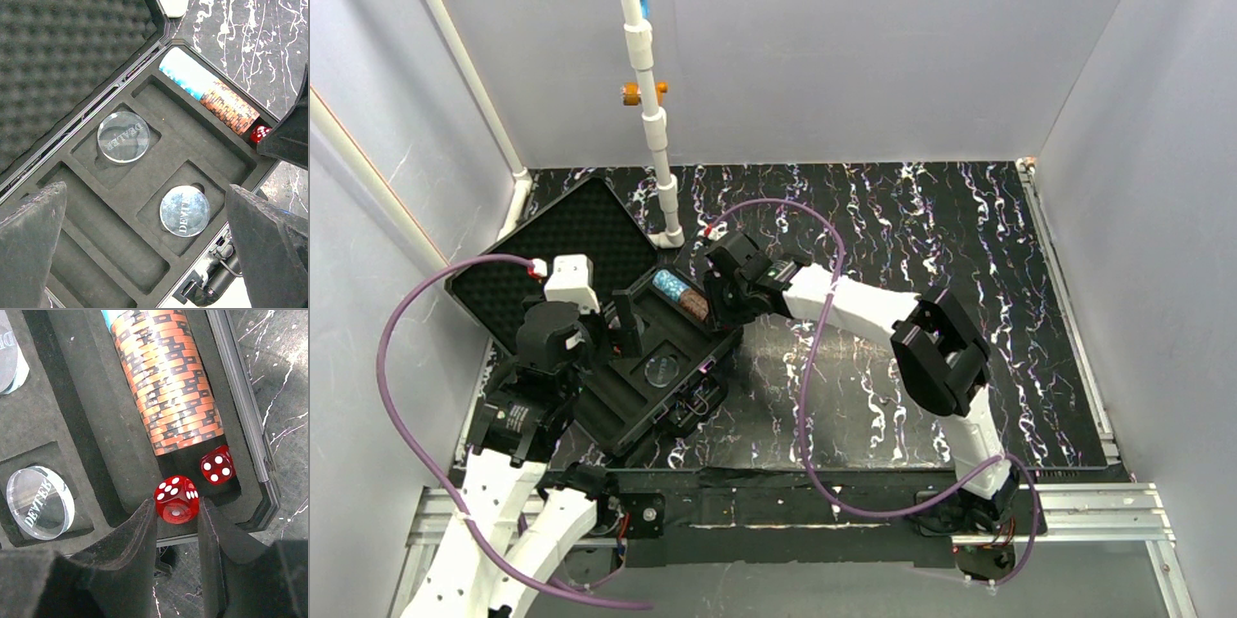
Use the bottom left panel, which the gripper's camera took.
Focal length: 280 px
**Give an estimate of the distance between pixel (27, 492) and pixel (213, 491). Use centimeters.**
About 14.1 cm apart.

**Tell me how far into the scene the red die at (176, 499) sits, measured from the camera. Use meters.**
0.136 m from the camera.

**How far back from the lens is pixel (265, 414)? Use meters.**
0.177 m or so.

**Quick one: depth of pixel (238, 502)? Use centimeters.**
Around 14.6 cm.

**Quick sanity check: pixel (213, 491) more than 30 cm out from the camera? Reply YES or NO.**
NO.

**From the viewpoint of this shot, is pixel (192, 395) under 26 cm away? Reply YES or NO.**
YES.

